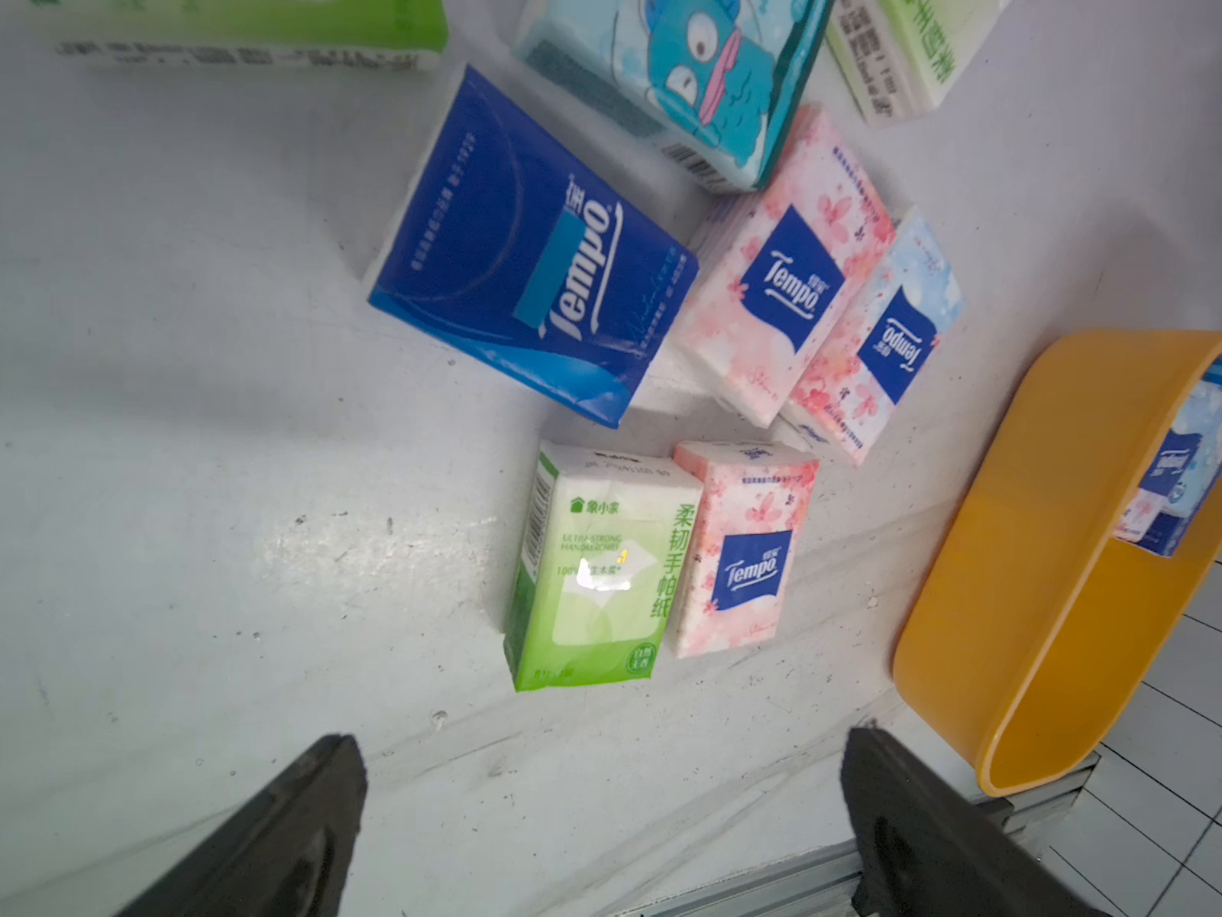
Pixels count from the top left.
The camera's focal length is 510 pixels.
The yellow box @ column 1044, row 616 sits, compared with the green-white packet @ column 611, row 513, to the right in the photo.
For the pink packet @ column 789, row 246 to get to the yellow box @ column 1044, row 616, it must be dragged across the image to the right.
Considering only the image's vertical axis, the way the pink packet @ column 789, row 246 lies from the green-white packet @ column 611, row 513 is up.
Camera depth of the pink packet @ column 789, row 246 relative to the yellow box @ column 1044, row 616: closer.
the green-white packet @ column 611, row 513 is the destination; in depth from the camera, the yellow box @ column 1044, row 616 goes closer
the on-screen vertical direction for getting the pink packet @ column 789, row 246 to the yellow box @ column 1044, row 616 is down
